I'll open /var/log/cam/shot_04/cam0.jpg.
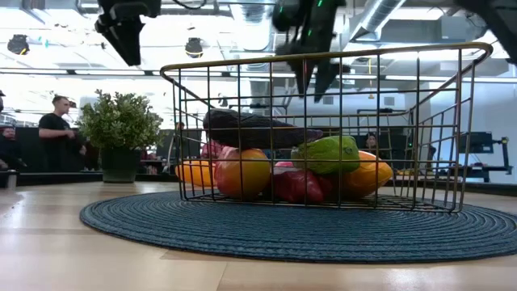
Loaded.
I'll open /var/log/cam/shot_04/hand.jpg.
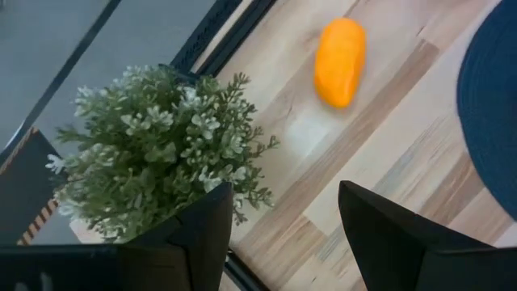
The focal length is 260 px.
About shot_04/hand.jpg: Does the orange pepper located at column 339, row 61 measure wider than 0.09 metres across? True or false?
false
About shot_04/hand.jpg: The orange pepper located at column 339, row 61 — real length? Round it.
0.11 metres
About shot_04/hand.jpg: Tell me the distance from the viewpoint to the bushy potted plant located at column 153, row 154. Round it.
0.18 metres
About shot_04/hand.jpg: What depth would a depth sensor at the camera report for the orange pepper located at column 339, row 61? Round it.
0.30 metres
